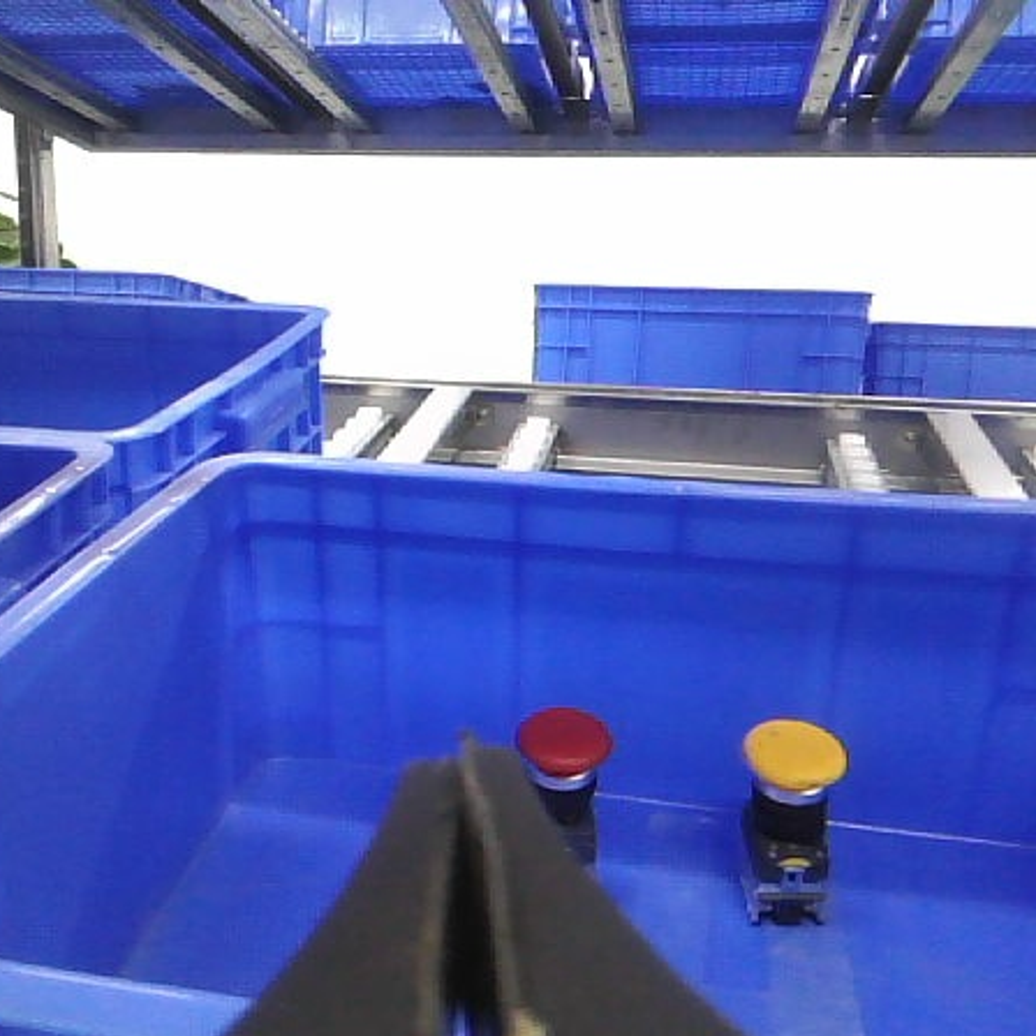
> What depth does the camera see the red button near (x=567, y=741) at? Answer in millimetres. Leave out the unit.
457
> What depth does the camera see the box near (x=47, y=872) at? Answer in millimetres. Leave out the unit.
388
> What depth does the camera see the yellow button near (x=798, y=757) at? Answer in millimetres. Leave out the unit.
444
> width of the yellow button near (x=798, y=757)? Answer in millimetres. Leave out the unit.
39
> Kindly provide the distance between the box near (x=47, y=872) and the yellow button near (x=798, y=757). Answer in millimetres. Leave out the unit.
279
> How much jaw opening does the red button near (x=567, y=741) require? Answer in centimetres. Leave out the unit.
3.8
